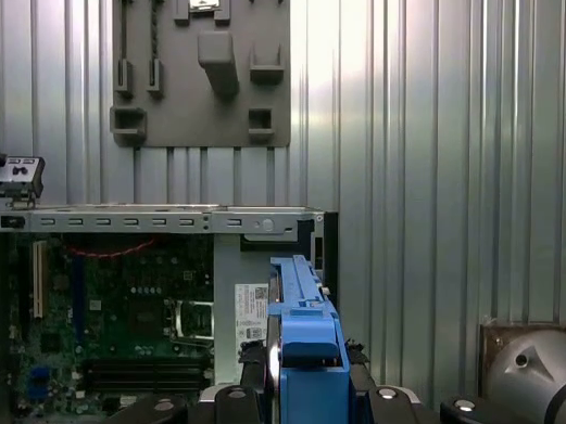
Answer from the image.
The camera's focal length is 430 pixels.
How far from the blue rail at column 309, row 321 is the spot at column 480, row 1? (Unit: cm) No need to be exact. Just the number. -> 54
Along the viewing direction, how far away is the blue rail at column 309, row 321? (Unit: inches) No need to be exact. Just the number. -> 5
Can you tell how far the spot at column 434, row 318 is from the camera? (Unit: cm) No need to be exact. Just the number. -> 53
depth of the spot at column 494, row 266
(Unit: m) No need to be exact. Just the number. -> 0.54
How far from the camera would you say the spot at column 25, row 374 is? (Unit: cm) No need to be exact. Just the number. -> 49
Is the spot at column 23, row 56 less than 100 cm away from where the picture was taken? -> Yep.
